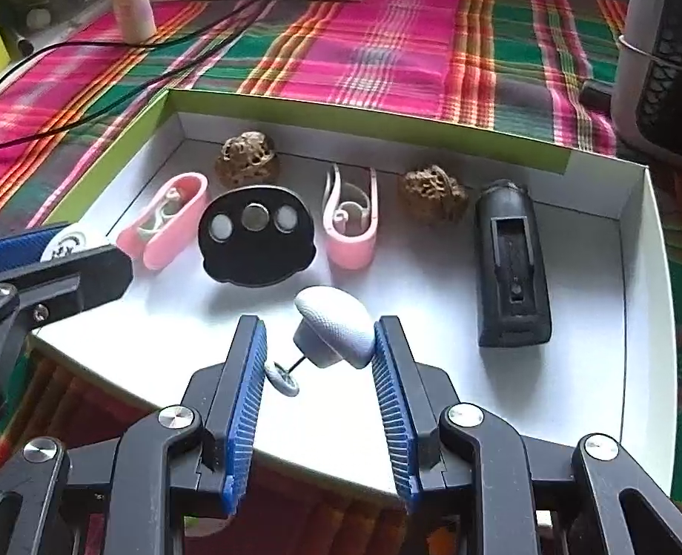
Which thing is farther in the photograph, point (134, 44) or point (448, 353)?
point (134, 44)

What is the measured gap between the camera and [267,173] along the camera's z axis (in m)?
0.202

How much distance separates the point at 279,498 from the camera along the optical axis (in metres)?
0.137

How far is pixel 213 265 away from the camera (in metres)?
0.174

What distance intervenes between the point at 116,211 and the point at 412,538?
190mm

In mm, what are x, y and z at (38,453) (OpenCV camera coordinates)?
(-52, 34, 64)

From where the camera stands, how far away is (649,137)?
195 mm

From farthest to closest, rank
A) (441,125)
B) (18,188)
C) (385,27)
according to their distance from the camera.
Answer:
(385,27) → (18,188) → (441,125)

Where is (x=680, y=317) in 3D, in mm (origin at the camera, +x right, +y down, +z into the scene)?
(148, 23, 159)

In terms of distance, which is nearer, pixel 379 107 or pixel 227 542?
pixel 227 542

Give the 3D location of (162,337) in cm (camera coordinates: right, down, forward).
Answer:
(-7.0, 2.5, 17.1)

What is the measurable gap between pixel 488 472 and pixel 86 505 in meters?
0.070

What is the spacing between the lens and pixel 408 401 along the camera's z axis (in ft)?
0.286

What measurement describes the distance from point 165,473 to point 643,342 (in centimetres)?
15.7

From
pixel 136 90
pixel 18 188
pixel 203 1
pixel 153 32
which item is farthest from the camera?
pixel 203 1

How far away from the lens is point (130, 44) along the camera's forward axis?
1.031ft

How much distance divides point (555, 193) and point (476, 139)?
4.5cm

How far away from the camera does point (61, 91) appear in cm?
29.6

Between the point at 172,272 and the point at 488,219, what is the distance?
133 millimetres

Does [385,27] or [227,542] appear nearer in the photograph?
[227,542]

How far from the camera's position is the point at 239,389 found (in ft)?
0.300

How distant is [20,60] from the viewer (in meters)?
0.363

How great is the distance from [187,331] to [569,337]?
14.8 cm
